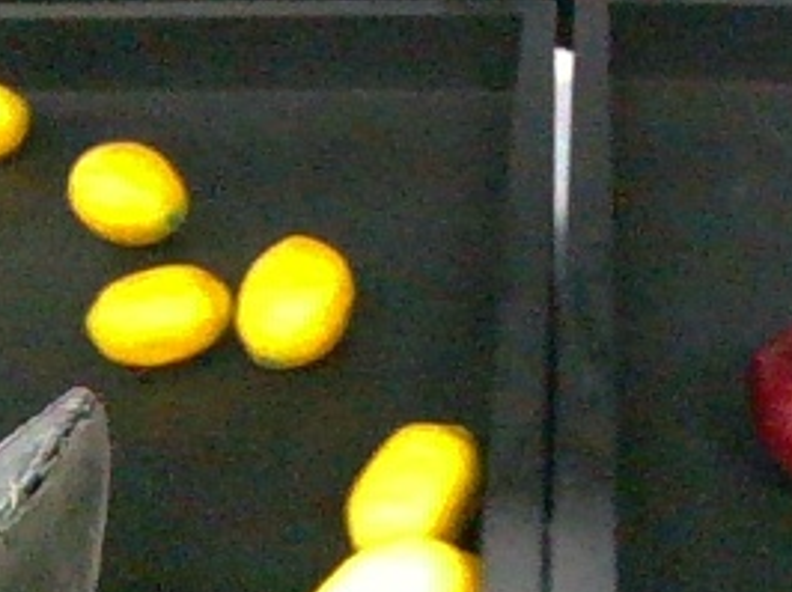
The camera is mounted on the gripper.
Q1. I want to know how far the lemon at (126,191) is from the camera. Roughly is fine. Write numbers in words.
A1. Thirty-one inches.

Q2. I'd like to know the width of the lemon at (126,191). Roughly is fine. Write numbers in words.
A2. Three inches.

